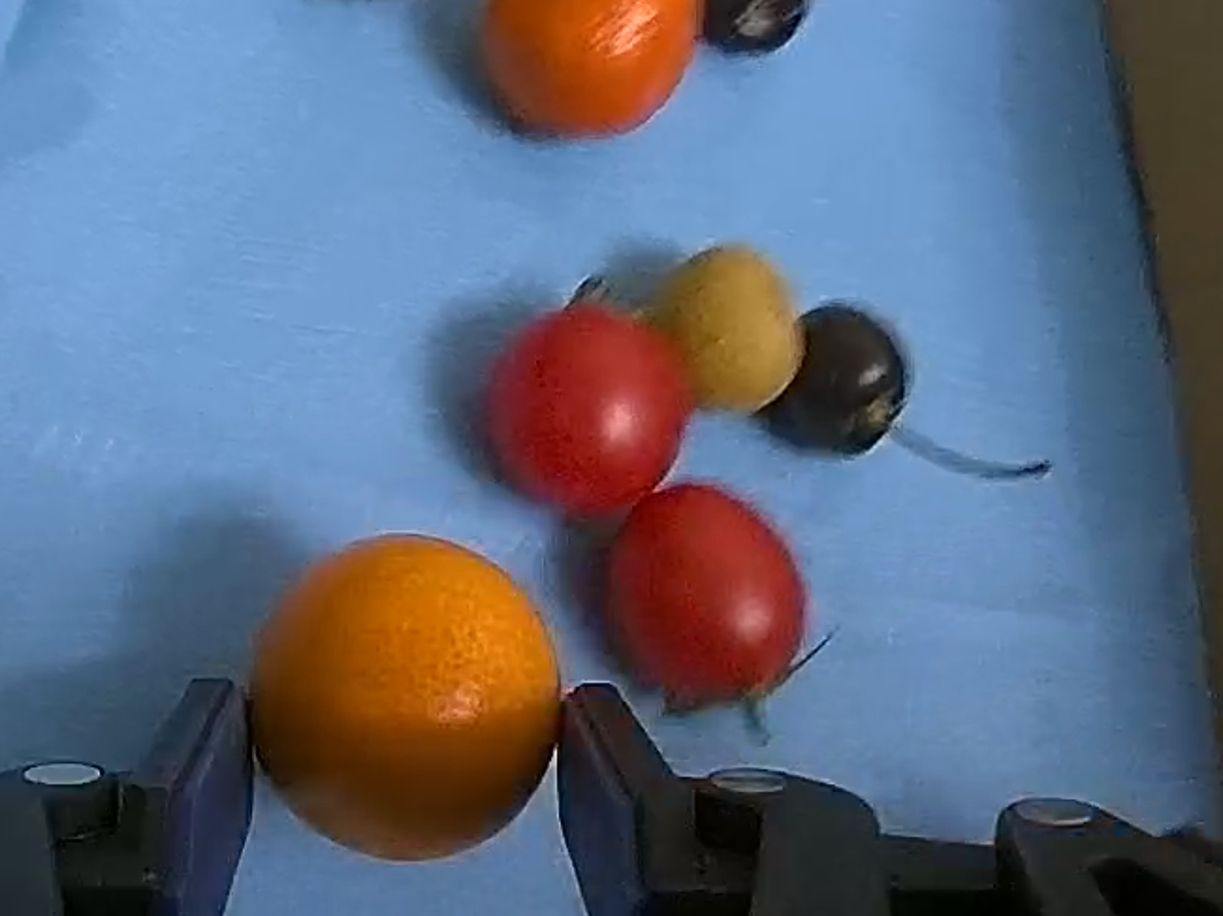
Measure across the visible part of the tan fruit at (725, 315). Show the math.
Actual size ≈ 2.7 cm
Edge pixels: (692, 259), (774, 398)
Apparent size = √((774 - 692)² + (398 - 259)²) = 161 px
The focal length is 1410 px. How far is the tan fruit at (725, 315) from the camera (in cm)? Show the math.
Depth = focal length · actual size / apparent size = 1410 · 2.7 / 161 = 23.6 cm
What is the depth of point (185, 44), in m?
0.224
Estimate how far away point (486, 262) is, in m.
0.233
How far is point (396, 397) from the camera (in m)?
0.217
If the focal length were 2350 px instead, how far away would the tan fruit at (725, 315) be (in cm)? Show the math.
Depth = focal length · actual size / apparent size = 2350 · 2.7 / 161 = 39.4 cm
